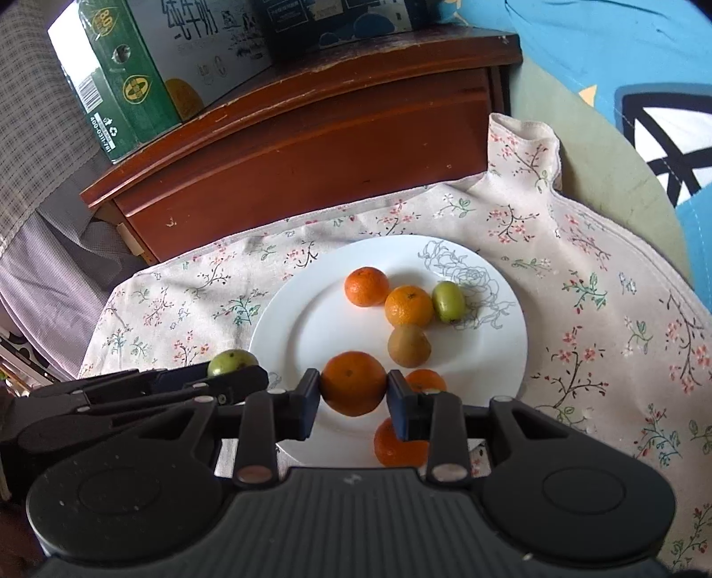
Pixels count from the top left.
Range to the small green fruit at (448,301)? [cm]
About 22.1 centimetres.
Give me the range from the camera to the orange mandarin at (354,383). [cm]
About 13.0 centimetres.
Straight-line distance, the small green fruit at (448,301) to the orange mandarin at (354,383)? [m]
About 0.116 metres.
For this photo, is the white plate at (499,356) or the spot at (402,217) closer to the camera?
The white plate at (499,356).
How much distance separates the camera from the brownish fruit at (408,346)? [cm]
About 20.5 centimetres.
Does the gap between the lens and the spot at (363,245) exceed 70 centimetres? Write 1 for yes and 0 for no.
0
